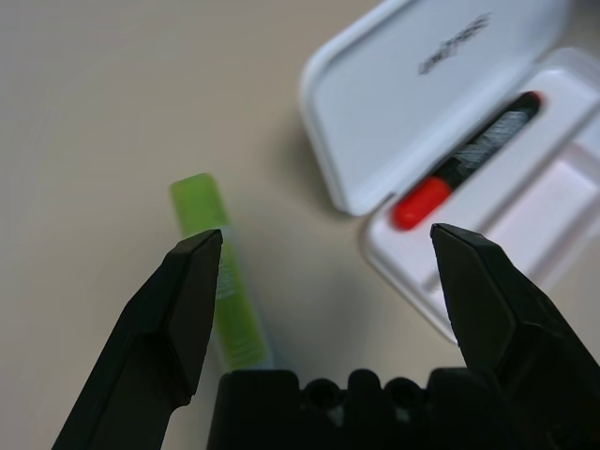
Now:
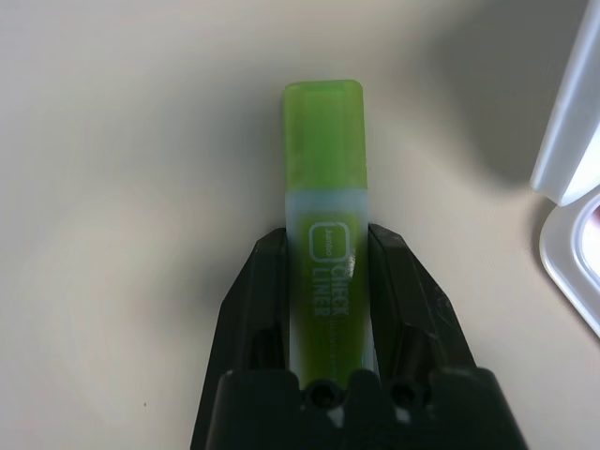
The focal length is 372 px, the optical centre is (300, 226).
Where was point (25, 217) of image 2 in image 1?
[51, 262]
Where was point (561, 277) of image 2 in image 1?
[374, 263]
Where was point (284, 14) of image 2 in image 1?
[209, 142]
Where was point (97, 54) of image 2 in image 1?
[103, 168]
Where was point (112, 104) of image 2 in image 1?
[111, 193]
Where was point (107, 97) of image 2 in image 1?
[108, 190]
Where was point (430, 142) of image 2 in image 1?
[294, 199]
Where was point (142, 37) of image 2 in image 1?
[130, 158]
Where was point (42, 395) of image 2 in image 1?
[53, 380]
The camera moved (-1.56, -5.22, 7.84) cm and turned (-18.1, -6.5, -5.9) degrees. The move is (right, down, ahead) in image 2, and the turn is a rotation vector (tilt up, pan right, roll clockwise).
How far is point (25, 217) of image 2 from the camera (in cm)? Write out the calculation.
Same point in image 1: (51, 262)
Lens distortion: small
Corrected for the turn = (51, 262) rotated by (18.1, 6.5, 5.9) degrees = (106, 122)
Shift in y = 122 - 217 = -95 px
Pixels from centre = 122 - 226 = -104 px
Depth = (focal length * move down - pixels from centre * move ahead) / shift = (372 * (-5.22) - (-104) * 7.84) / (-95) = (-1941.84 - (-815.36)) / (-95) = -1126.48 / (-95) = 11.9 cm
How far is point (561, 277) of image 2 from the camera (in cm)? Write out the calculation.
Same point in image 1: (374, 263)
Lens distortion: small
Corrected for the turn = (374, 263) rotated by (18.1, 6.5, 5.9) degrees = (423, 154)
Shift in x = 423 - 561 = -138 px
Pixels from centre = 423 - 300 = 123 px
Depth = (focal length * move right - pixels from centre * move ahead) / shift = (372 * (-1.56) - 123 * 7.84) / (-138) = (-580.32 - 964.32) / (-138) = -1544.64 / (-138) = 11.2 cm
